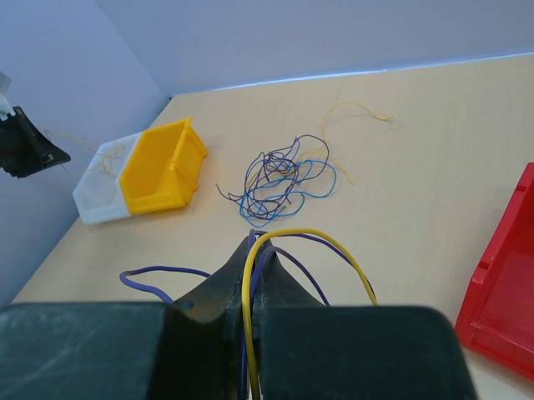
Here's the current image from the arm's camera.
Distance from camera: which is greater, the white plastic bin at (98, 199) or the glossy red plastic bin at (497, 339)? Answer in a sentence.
I think the white plastic bin.
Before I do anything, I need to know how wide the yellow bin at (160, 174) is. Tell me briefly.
Approximately 15.9 cm.
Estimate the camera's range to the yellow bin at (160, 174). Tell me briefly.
Close to 68.3 cm.
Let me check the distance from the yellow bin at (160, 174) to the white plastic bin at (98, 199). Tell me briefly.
About 13.0 cm, straight-line.
